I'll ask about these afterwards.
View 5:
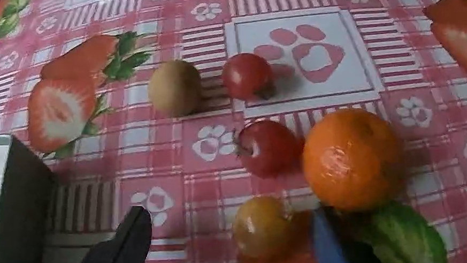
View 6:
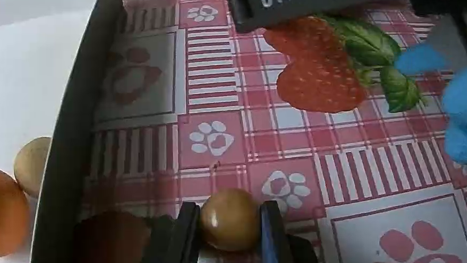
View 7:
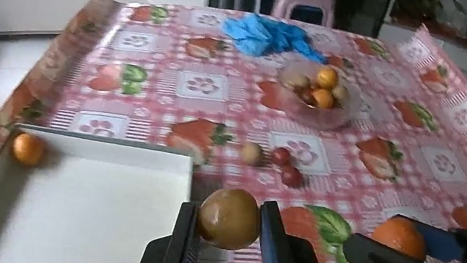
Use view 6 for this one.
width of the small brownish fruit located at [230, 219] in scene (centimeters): 2
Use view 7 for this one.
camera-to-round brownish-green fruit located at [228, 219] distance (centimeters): 11
